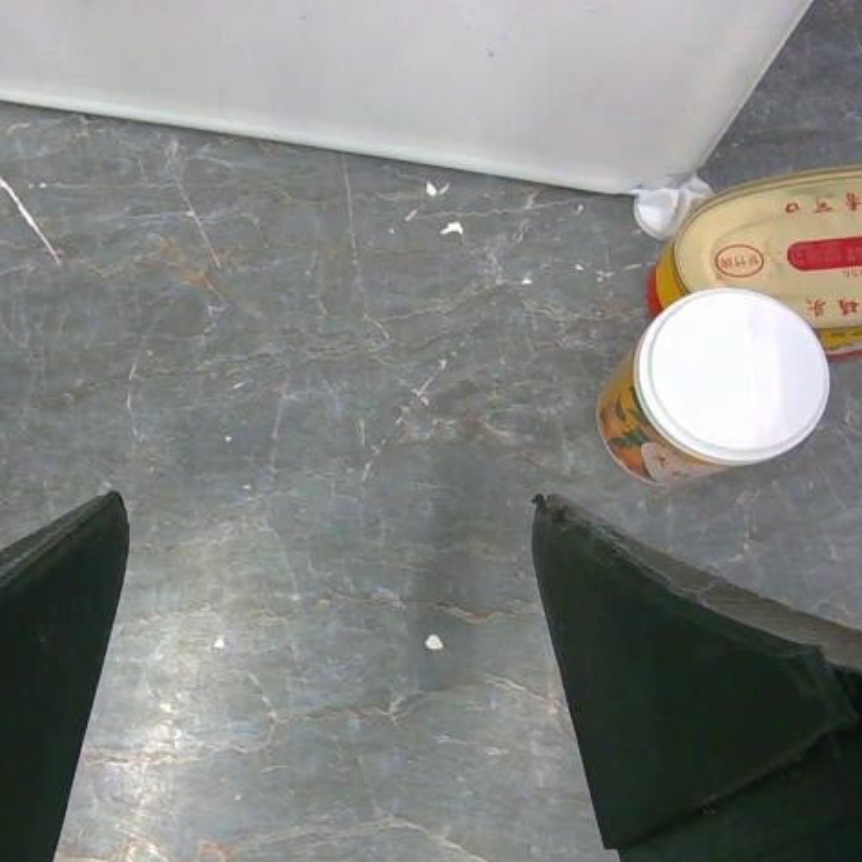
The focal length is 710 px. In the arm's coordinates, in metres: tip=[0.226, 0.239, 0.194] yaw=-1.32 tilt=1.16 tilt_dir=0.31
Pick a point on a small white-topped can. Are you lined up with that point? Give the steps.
Small white-topped can: at (722, 387)
Where the gripper would land if it went straight down: (382, 581)
Offset right in the image ≈ 0.129 m
Offset up in the image ≈ 0.062 m
Image right, in the arm's axes = (cos(yaw), sin(yaw)) = (cos(-1.32), sin(-1.32)) = (0.248, -0.969)
Image up, in the arm's axes = (-sin(yaw), cos(yaw)) = (0.969, 0.248)
Move = offset right * image right + offset up * image up = 0.129 * (0.248, -0.969) + 0.062 * (0.969, 0.248) = (0.092, -0.110) m
New position = tip + move = (0.226, 0.239) + (0.092, -0.110) = (0.318, 0.129) m
Distance to move = sqrt(0.092^2 + (-0.110)^2) = 0.143 m
Lined up (within 0.02 m)? 0.143 >= 0.02, so no
